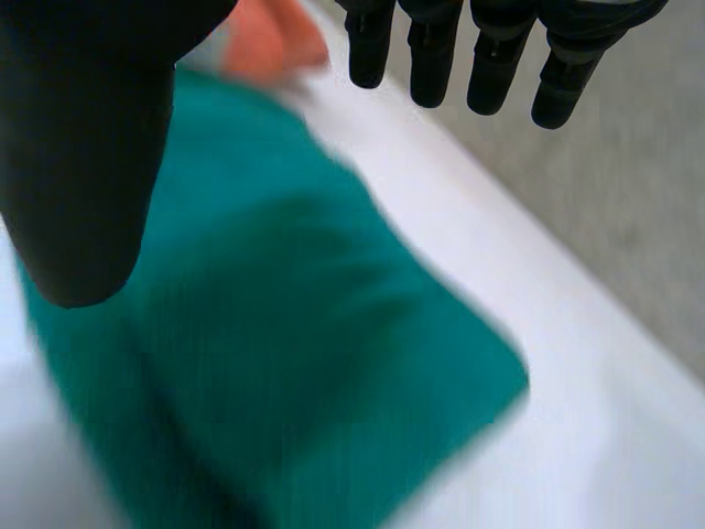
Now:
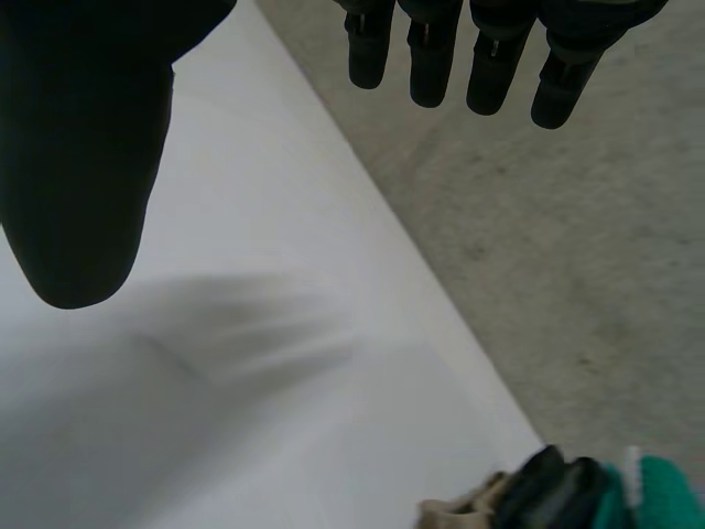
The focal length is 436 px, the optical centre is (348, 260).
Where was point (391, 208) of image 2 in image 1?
[523, 212]
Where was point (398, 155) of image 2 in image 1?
[521, 156]
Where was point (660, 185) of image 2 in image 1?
out of view
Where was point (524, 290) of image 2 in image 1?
[700, 278]
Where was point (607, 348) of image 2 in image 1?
out of view
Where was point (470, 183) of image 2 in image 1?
[612, 172]
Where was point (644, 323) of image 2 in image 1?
out of view
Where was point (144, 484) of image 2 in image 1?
out of view
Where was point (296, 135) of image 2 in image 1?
[428, 164]
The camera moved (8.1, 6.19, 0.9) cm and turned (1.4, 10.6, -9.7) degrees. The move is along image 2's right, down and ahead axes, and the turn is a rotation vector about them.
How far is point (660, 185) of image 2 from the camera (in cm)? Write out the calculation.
In image 1: out of view, so can't triangulate
Depth ≈ 53.0 cm
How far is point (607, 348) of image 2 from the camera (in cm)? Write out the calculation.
In image 1: out of view, so can't triangulate
Depth ≈ 55.9 cm
